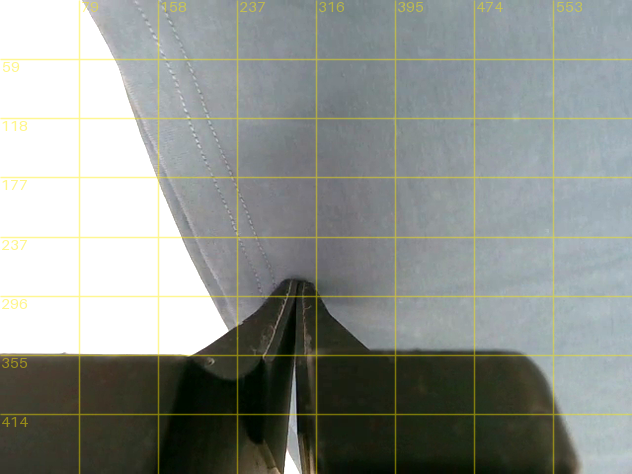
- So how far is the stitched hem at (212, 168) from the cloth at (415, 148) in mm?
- 67 mm
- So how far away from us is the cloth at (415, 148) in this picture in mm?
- 126 mm
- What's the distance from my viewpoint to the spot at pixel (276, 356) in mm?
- 75 mm
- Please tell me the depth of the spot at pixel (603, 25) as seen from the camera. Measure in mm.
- 111 mm
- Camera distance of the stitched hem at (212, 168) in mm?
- 129 mm
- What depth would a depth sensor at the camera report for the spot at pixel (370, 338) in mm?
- 159 mm
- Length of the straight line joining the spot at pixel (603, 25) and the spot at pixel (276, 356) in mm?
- 130 mm
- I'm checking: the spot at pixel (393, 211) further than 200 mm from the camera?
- no
